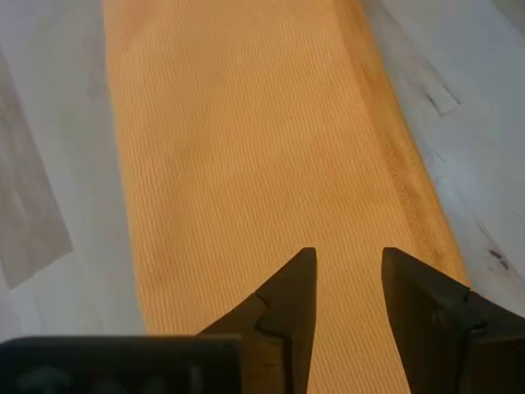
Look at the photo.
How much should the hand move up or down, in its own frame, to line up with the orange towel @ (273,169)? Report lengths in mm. 6 millimetres up in the tool frame.
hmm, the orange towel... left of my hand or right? My answer: left.
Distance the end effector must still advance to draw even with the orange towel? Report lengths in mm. The orange towel: 81 millimetres.
